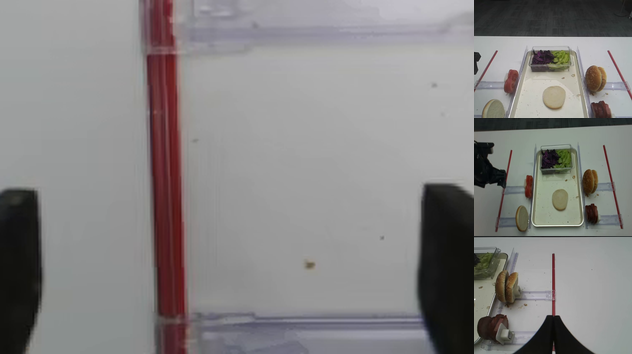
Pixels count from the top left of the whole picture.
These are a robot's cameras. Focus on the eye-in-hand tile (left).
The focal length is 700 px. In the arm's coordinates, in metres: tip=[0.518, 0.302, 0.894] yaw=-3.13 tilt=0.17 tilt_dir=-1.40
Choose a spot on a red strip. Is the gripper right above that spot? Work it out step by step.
Red strip: at (156, 94)
Where the gripper would land: (235, 79)
Error right in the picture ≈ -0.027 m
Error up in the picture ≈ -0.006 m
Picture right, in the arm's axes = (cos(yaw), sin(yaw)) = (cos(-3.13), sin(-3.13)) = (-1.000, -0.012)
Picture up, in the arm's axes = (-sin(yaw), cos(yaw)) = (0.012, -1.000)
Move = error right × picture right + error up × picture up = -0.027 × (-1.000, -0.012) + (-0.006) × (0.012, -1.000) = (0.027, 0.006) m
Goal = tip + move = (0.518, 0.302) + (0.027, 0.006) = (0.545, 0.308) m
Distance to move = √(0.027² + 0.006²) = 0.028 m
Lined up (within 0.02 m)? 0.028 ≥ 0.02, so no
